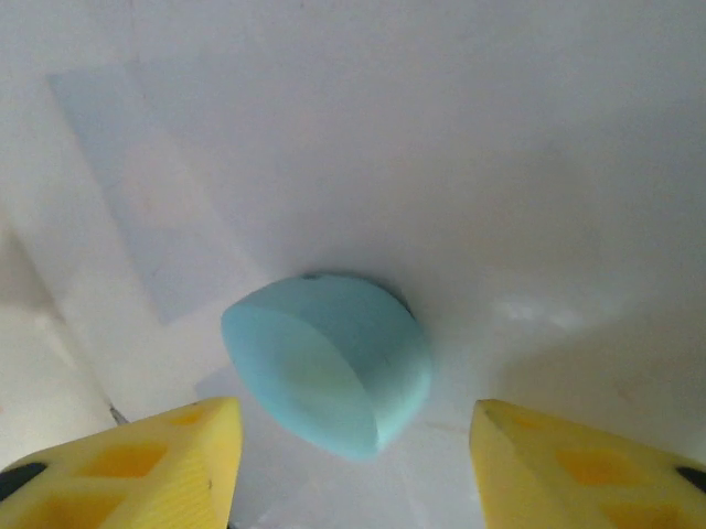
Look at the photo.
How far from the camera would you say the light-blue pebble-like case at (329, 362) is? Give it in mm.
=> 90
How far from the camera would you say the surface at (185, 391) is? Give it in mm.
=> 285
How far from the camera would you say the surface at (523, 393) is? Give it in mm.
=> 89
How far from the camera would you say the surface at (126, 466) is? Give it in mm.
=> 71
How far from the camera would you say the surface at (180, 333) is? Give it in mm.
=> 239
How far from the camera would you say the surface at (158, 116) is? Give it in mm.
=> 148
